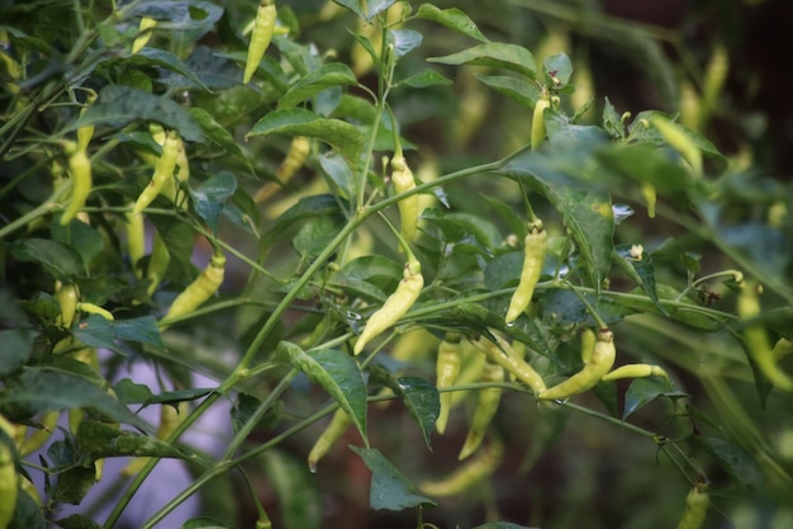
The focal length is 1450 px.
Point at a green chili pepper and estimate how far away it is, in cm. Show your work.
Position in the image: (528, 269)
Endpoints: (512, 322), (541, 221)
Span in the image = √((541 - 512)² + (322 - 221)²) = 105 px
Physical span ≈ 5.1 cm
Depth = focal length · physical span / span in the image = 1450 · 5.1 / 105 = 70.4 cm
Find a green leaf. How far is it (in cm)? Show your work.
Position in the image: (574, 212)
Endpoints: (528, 152), (611, 263)
Span in the image = √((611 - 528)² + (263 - 152)²) = 139 px
Physical span ≈ 6.3 cm
Depth = focal length · physical span / span in the image = 1450 · 6.3 / 139 = 65.7 cm
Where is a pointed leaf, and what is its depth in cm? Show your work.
Position in the image: (66, 395)
Endpoints: (5, 392), (145, 423)
Span in the image = √((145 - 5)² + (423 - 392)²) = 143 px
Physical span ≈ 6.0 cm
Depth = focal length · physical span / span in the image = 1450 · 6.0 / 143 = 60.8 cm
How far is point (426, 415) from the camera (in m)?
0.70
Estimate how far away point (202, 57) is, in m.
0.78
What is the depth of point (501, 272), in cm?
74.3
